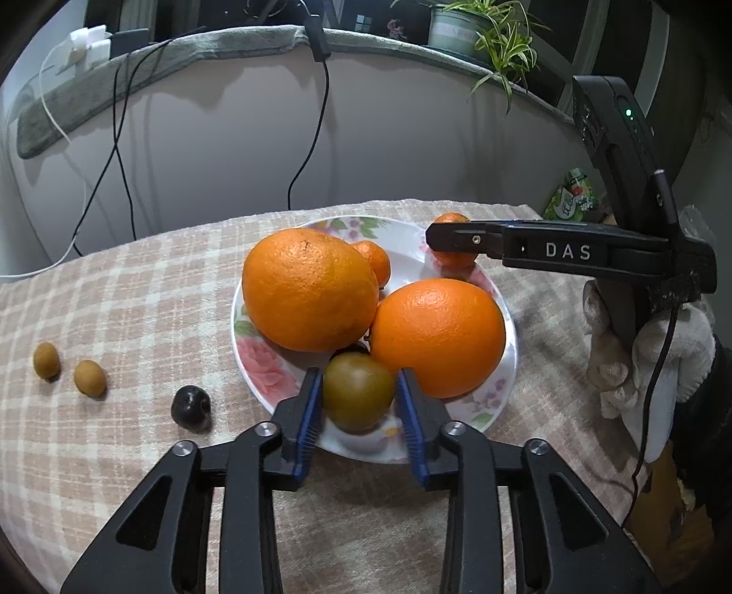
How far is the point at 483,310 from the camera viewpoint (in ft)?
0.42

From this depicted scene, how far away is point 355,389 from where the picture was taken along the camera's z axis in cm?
10.9

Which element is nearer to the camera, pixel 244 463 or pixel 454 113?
pixel 244 463

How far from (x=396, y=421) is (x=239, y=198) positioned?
0.38 m

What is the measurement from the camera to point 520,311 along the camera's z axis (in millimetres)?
227

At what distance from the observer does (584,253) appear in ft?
0.28

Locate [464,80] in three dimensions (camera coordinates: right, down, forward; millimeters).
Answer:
(167, -361, 324)

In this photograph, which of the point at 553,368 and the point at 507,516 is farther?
the point at 553,368

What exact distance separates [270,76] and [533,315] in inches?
15.86

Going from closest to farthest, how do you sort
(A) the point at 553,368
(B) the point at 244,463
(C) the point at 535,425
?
(B) the point at 244,463 < (C) the point at 535,425 < (A) the point at 553,368

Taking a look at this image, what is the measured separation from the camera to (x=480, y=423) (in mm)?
126

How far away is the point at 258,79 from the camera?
0.25 metres

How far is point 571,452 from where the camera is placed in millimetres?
142

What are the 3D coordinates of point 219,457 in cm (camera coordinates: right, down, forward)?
(-4.1, 4.5, 6.5)

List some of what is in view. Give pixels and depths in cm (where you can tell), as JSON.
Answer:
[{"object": "greenish-brown fruit", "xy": [358, 396], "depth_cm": 10.8}, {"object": "potted plant", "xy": [484, 36]}, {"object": "small tangerine", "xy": [375, 260]}, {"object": "mandarin", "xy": [455, 259], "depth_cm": 18.0}, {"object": "floral plate", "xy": [256, 365], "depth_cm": 13.1}, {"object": "dark cherry", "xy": [191, 406], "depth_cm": 11.9}]

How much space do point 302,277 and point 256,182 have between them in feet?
1.09

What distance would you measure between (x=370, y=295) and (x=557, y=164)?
2.490 ft

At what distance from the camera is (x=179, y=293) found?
18.2cm
